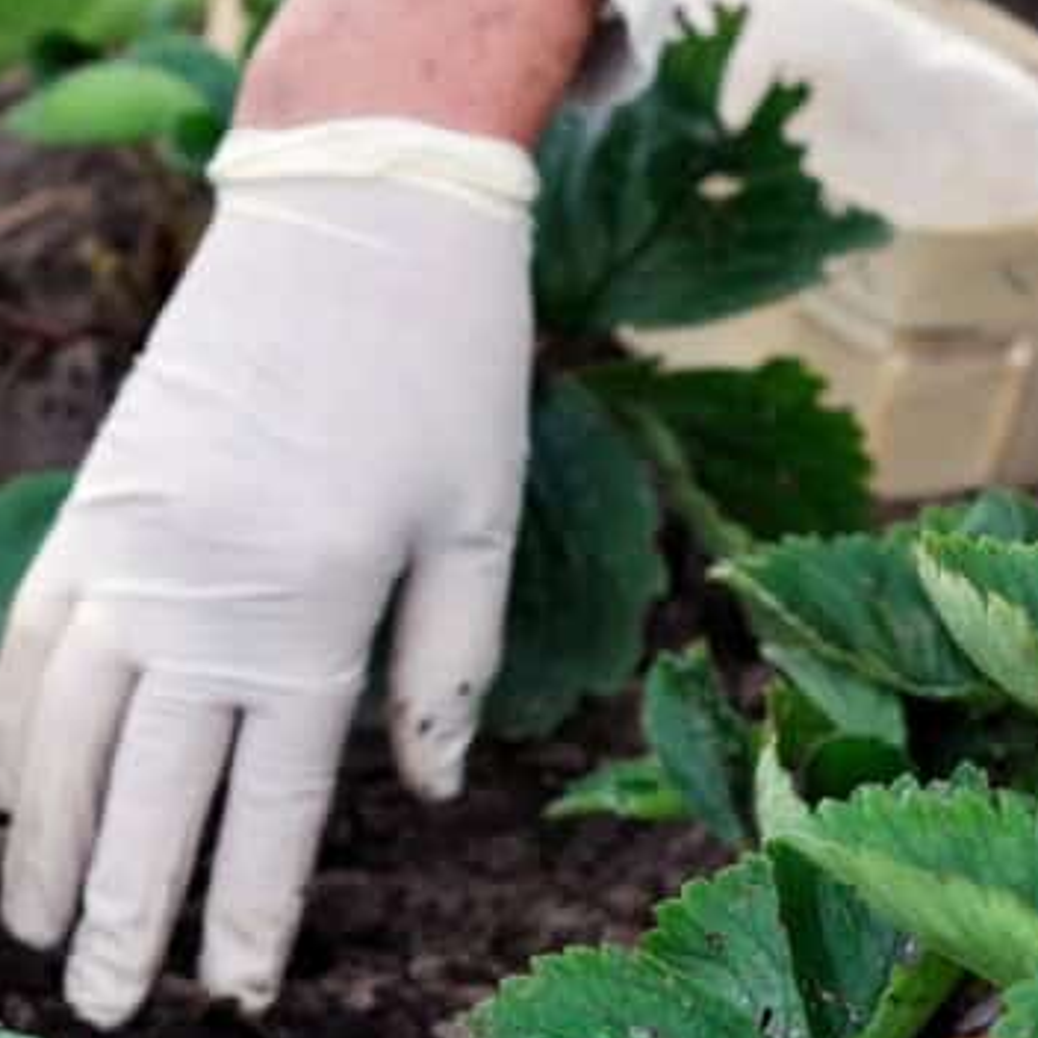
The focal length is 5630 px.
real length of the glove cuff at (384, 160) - 0.07 m.
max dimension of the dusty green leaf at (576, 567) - 0.08 m.
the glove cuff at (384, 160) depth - 1.29 m.
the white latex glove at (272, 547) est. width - 0.10 m.
